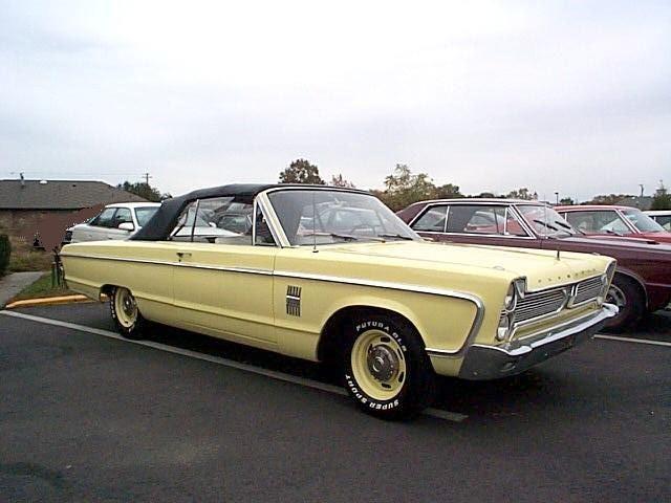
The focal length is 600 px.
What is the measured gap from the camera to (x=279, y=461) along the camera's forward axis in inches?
136

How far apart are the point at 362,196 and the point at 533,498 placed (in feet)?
10.5

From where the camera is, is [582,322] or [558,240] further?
[558,240]

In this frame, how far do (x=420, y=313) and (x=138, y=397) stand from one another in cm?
234

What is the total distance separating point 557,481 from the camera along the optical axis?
3170 mm

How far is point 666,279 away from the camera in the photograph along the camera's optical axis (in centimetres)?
648

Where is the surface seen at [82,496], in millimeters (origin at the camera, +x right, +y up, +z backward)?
(-1303, -1260, -3066)

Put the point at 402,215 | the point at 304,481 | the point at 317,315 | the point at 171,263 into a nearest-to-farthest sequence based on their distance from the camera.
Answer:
the point at 304,481 → the point at 317,315 → the point at 171,263 → the point at 402,215

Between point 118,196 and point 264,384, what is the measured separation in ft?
154

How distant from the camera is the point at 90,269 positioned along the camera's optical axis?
6582 millimetres

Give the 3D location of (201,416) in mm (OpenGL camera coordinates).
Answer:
(-937, -1157, -4176)

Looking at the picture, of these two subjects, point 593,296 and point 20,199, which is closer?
point 593,296

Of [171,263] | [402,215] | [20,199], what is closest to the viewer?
[171,263]

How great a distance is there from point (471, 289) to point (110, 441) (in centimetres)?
243

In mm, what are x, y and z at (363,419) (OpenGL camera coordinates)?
(190, -1151, -4074)

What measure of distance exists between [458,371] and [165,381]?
2590 mm

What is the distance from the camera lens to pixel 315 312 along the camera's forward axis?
14.0ft

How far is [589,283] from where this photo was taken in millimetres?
4414

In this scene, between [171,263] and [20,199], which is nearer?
[171,263]

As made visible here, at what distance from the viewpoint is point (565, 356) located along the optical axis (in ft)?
18.6

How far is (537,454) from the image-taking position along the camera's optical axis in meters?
3.52

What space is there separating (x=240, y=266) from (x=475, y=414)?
210cm

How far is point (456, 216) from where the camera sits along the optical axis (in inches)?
322
